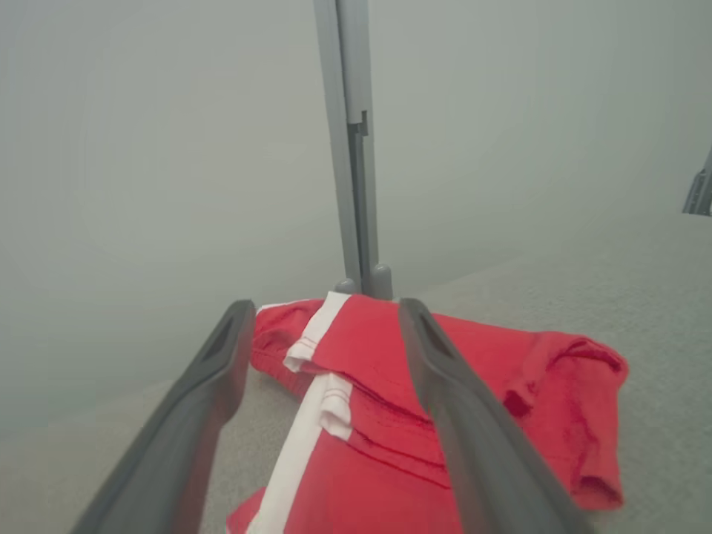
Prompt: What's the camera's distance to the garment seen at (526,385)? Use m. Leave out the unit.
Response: 0.193

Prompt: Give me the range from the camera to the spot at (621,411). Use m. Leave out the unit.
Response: 0.221

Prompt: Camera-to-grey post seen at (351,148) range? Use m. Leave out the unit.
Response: 0.557

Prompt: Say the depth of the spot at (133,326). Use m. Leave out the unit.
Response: 0.496

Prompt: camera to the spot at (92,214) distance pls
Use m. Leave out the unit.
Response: 0.416

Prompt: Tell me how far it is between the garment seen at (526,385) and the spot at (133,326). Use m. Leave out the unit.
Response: 0.502

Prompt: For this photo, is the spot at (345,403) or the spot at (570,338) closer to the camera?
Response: spot at (345,403)

